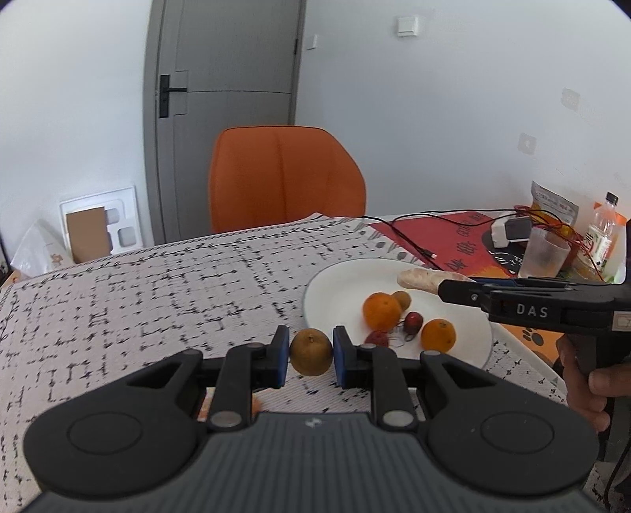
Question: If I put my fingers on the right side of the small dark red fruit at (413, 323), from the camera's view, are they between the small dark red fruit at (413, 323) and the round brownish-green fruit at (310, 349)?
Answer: no

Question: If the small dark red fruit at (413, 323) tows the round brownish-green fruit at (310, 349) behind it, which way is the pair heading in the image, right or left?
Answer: right

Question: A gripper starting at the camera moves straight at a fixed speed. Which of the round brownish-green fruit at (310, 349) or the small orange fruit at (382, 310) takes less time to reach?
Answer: the round brownish-green fruit

